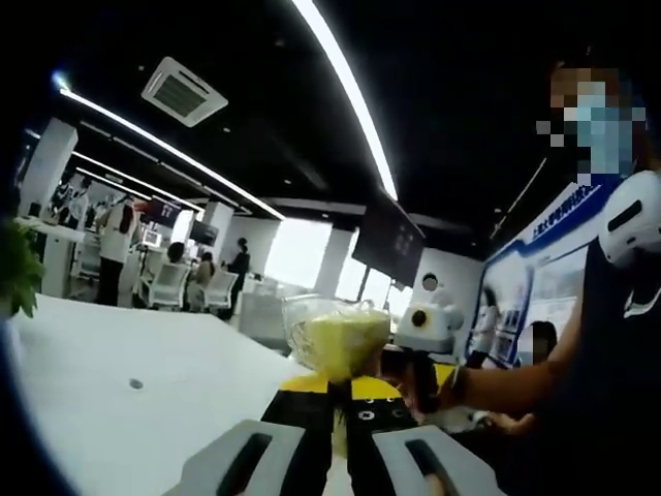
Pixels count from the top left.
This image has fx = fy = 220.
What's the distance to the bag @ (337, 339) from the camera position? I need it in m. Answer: 0.11
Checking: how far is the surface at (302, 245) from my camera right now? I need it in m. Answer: 5.22
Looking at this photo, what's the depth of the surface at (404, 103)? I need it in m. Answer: 1.52
